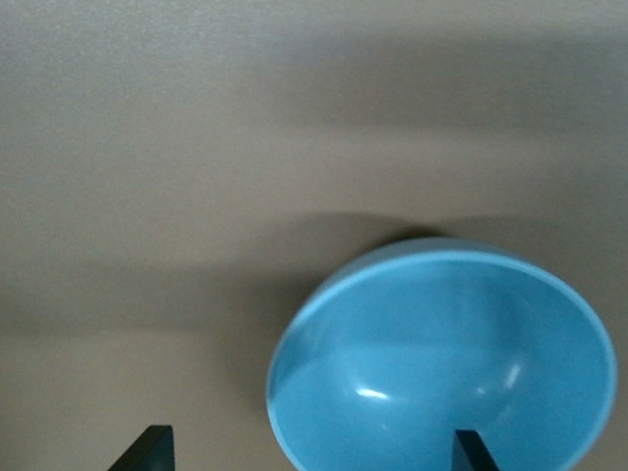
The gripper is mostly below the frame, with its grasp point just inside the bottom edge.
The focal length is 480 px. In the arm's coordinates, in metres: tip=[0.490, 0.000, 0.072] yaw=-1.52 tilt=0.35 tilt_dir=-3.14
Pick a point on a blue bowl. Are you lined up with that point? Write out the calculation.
Blue bowl: pixel (445, 375)
Going straight down, the gripper lands at: (323, 348)
Offset right in the image ≈ 0.060 m
Offset up in the image ≈ -0.022 m
Image right, in the arm's axes = (cos(yaw), sin(yaw)) = (cos(-1.52), sin(-1.52)) = (0.051, -0.999)
Image up, in the arm's axes = (-sin(yaw), cos(yaw)) = (0.999, 0.051)
Move = offset right × image right + offset up × image up = 0.060 × (0.051, -0.999) + (-0.022) × (0.999, 0.051) = (-0.019, -0.061) m
Goal = tip + move = (0.490, 0.000) + (-0.019, -0.061) = (0.471, -0.061) m
Distance to move = √((-0.019)² + (-0.061)²) = 0.064 m
Lined up (within 0.02 m)? 0.064 ≥ 0.02, so no
